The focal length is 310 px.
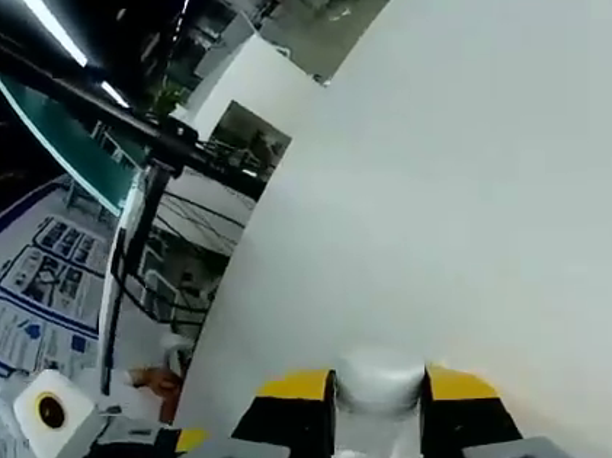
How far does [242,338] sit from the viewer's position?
30.5cm

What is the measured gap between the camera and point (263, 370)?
0.257 meters

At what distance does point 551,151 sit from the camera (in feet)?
0.420

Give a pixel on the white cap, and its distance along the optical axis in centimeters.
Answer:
[380, 380], 9.2 centimeters

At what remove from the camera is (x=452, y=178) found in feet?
0.586

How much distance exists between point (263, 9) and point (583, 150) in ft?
17.989

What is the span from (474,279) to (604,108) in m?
0.135

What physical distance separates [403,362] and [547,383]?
0.248 ft

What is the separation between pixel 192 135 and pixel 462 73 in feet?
1.242

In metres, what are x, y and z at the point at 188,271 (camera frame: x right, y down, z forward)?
(-0.781, 0.268, 1.898)

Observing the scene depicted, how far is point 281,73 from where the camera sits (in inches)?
63.97

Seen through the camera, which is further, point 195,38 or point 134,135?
point 195,38

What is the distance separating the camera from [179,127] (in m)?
0.425

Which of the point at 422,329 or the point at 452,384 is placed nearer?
the point at 452,384

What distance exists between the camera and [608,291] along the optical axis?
3.32 inches

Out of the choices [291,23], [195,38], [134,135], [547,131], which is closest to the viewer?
[547,131]

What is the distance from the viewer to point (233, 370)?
0.299m

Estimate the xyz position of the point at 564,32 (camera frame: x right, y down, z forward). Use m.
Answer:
(0.185, -0.155, 0.133)
